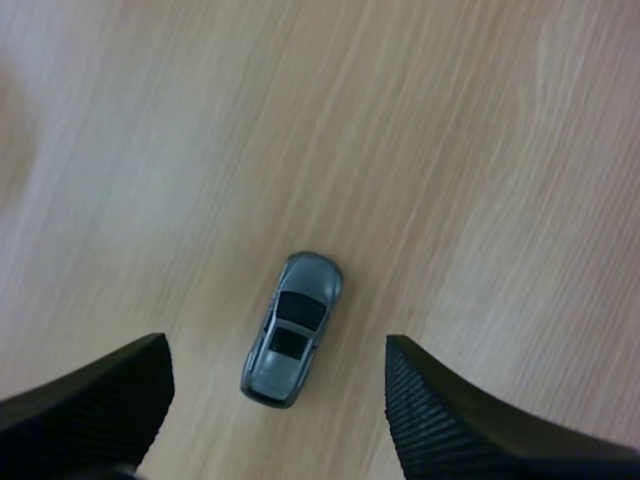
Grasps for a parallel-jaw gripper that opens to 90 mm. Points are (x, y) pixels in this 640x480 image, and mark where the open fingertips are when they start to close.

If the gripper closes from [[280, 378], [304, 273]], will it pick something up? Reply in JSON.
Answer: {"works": false, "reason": "too_narrow"}

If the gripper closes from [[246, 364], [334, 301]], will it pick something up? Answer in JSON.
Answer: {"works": false, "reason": "too_narrow"}

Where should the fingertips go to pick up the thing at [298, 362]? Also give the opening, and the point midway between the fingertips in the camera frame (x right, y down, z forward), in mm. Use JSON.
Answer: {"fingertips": [[242, 305], [343, 347]], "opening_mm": 49, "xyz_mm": [-13, 37, 173]}

